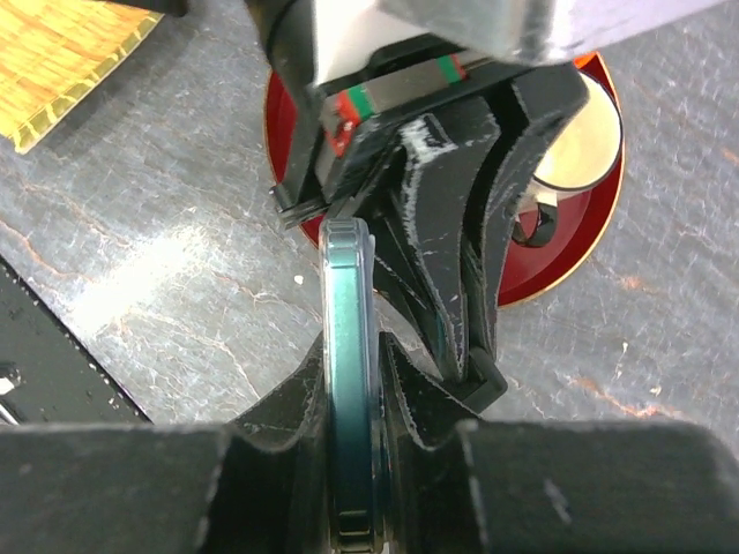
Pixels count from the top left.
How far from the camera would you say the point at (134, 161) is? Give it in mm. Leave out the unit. 346
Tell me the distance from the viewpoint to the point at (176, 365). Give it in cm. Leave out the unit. 33.6
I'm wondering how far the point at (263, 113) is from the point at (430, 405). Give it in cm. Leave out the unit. 30.6
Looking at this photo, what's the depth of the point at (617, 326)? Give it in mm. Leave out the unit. 393
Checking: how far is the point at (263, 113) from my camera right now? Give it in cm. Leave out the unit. 33.8
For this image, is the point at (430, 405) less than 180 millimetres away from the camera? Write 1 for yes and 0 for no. 1
